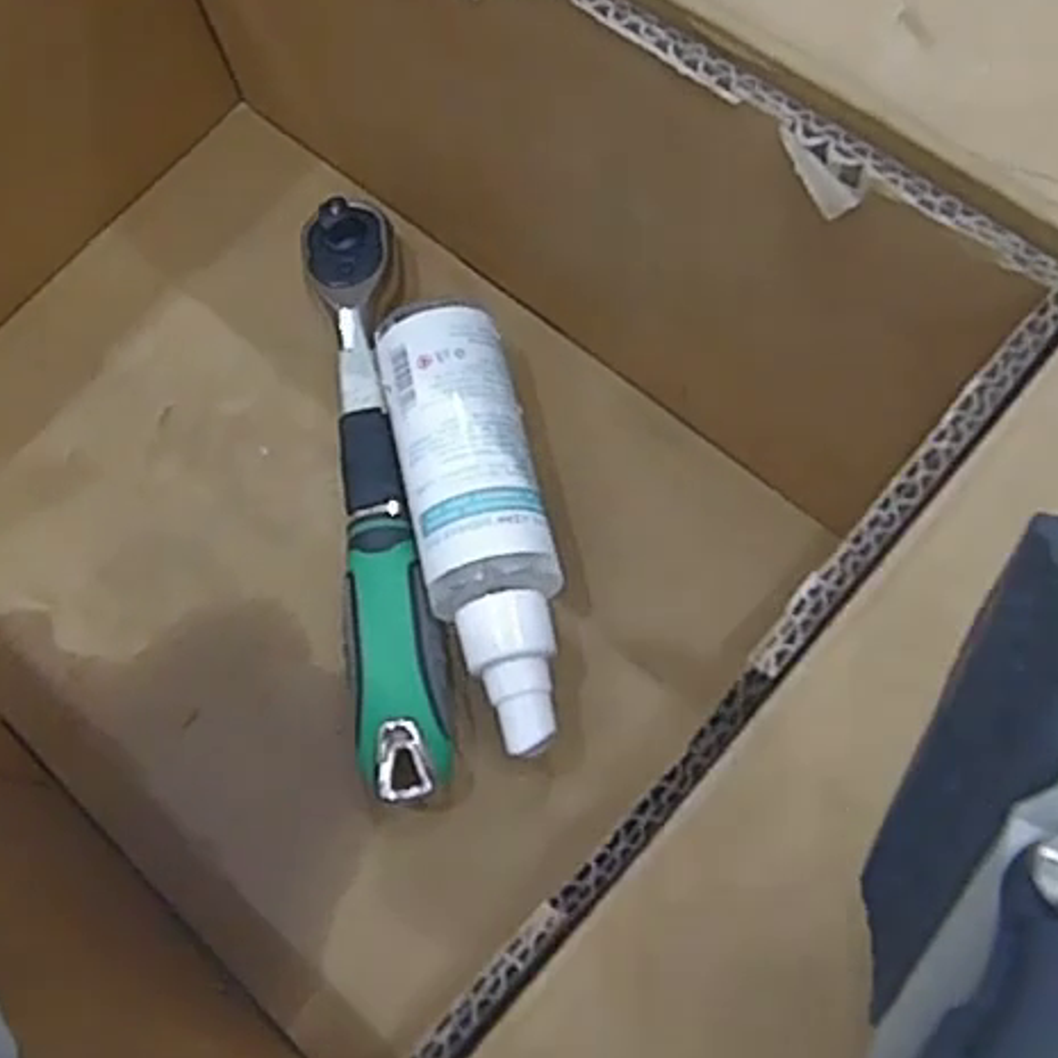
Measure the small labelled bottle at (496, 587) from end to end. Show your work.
Real size ≈ 13.1 cm
Edge pixels: (425, 305), (537, 751)
Size in the image = √((537 − 425)² + (751 − 305)²) = 460 px
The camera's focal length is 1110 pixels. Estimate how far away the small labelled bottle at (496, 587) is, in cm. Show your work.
Distance from the camera = focal length × real size ÷ size in the image = 1110 × 13.1 ÷ 460 = 31.6 cm
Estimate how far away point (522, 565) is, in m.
0.298
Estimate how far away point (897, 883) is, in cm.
9.3
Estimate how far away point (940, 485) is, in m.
0.183
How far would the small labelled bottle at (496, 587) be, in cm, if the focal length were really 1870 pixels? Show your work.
Distance from the camera = focal length × real size ÷ size in the image = 1870 × 13.1 ÷ 460 = 53.3 cm
